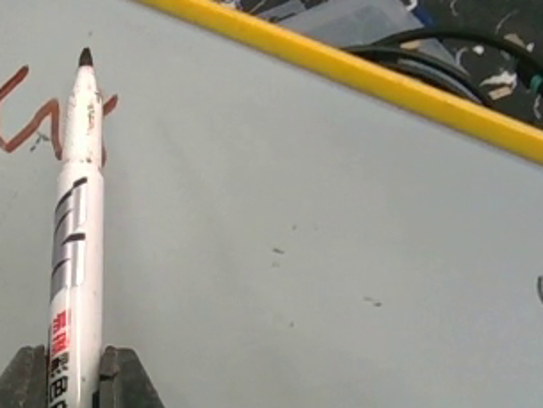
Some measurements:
[request] Can you tell how far the marker at (73, 250) is from the camera?
1) 5.7 in 2) 3.6 in
[reply] 1) 5.7 in
[request] Give the depth of the surface at (353, 38) relative to the camera.
1) 75.8 in 2) 37.5 in 3) 18.5 in 4) 9.1 in
[reply] 3) 18.5 in
[request] i need the depth for the surface at (235, 314)
1) 8.4 in 2) 5.5 in 3) 3.6 in 4) 12.8 in
[reply] 1) 8.4 in
[request] Farther one, the surface at (433, 56) or the surface at (486, 282)?
1) the surface at (486, 282) 2) the surface at (433, 56)
[reply] 2) the surface at (433, 56)
